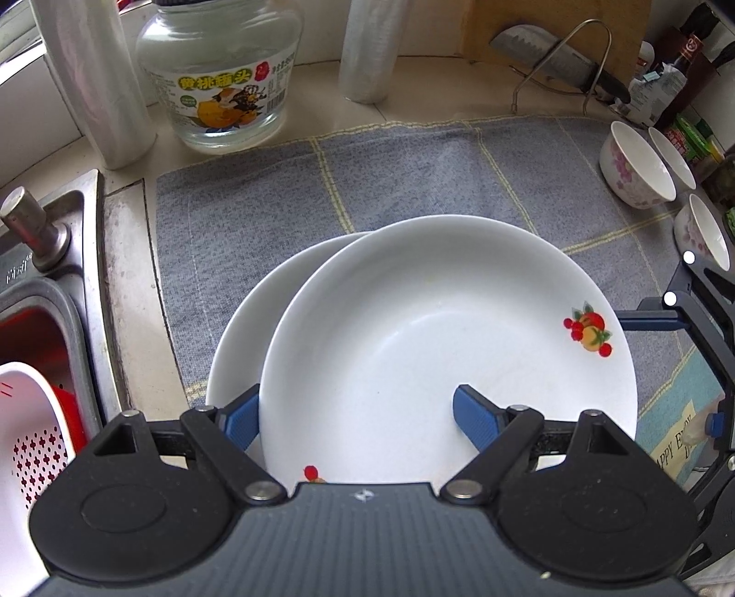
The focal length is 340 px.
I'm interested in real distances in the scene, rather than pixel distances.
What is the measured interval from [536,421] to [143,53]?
274mm

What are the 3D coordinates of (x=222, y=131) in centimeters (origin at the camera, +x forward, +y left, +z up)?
(20.7, 10.1, 12.7)

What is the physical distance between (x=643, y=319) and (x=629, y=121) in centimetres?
55.1

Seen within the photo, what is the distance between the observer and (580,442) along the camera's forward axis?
73 millimetres

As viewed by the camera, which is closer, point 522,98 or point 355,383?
point 355,383

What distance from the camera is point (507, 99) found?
319 mm

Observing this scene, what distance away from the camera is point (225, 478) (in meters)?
0.06

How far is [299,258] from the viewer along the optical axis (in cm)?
16.5

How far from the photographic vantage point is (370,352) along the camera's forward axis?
0.15 m

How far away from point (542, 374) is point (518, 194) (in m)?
0.17

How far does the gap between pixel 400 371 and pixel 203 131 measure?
210 mm

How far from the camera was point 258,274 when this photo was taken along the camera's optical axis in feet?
0.65

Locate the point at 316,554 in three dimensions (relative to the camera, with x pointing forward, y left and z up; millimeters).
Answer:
(43, 7, -38)

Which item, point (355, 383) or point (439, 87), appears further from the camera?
point (439, 87)

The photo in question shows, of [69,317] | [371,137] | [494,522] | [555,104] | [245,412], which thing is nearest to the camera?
[494,522]

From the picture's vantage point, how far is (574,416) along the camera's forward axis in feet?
0.48

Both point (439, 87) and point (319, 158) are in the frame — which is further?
point (439, 87)

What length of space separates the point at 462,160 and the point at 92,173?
30.9cm

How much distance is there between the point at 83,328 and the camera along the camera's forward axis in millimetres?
175

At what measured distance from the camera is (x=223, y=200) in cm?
21.2

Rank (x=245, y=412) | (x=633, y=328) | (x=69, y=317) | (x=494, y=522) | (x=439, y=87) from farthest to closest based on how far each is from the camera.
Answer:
1. (x=439, y=87)
2. (x=69, y=317)
3. (x=633, y=328)
4. (x=245, y=412)
5. (x=494, y=522)

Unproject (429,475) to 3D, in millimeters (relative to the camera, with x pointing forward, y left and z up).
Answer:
(142, -30, -76)

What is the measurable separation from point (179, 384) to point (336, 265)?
0.375 ft
